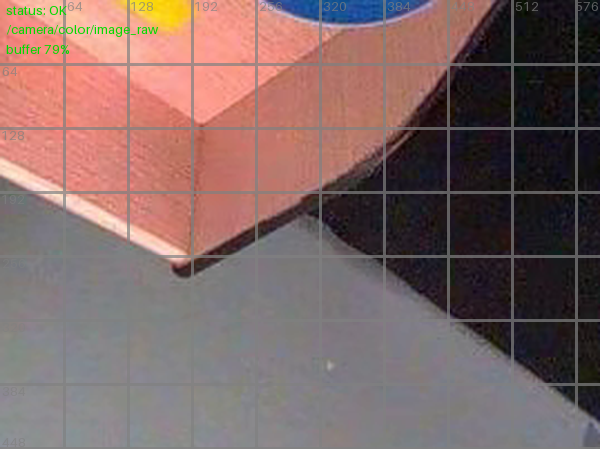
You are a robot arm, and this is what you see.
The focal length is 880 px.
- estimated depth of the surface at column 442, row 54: 8.9 inches
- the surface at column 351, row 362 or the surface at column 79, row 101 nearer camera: the surface at column 79, row 101
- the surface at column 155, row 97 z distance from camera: 11.3 inches
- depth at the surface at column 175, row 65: 10.9 inches
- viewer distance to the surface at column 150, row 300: 14.8 inches
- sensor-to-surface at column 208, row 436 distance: 14.6 inches
